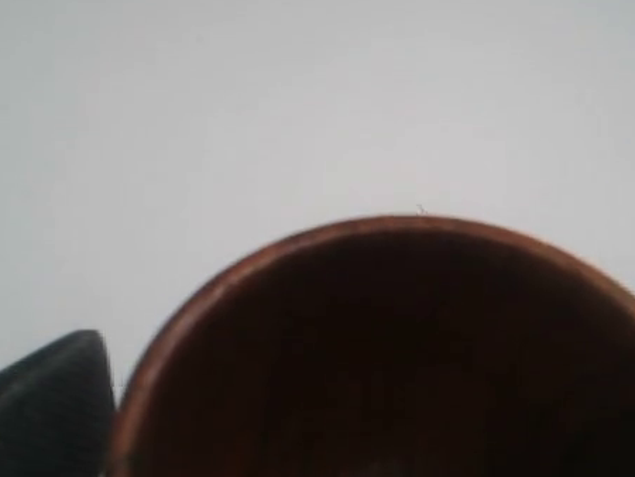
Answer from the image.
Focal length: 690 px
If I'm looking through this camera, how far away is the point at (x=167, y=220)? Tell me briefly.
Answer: Roughly 21.0 centimeters from the viewpoint.
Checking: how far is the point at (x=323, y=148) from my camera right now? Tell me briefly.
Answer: Estimated at 23.4 centimeters.
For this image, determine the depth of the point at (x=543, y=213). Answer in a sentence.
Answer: It's 20.8 centimeters away.
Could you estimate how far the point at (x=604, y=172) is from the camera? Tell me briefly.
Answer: Looks like 22.1 centimeters.
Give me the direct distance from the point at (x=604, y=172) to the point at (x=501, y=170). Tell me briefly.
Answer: Roughly 3.3 centimeters in a straight line.
